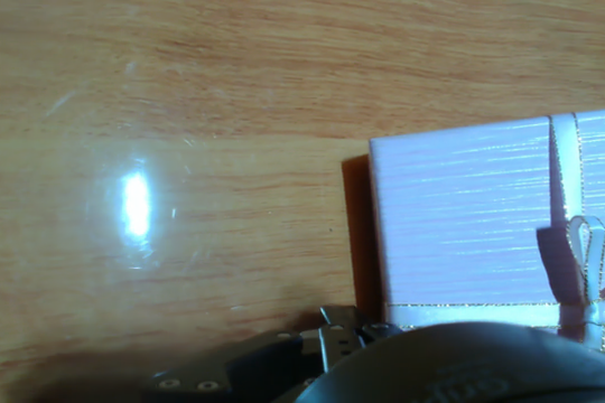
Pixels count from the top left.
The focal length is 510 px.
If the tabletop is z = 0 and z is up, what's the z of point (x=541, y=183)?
2.4 inches
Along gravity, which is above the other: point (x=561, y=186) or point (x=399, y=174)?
point (x=561, y=186)
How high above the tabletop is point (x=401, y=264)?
1.3 inches
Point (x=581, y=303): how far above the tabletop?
2.7 inches
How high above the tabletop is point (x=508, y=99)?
0.0 inches
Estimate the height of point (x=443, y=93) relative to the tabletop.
0.0 inches
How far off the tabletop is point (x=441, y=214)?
1.7 inches
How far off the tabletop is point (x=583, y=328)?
2.7 inches
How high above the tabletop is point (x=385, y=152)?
1.3 inches
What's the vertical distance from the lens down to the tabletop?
8.7 inches
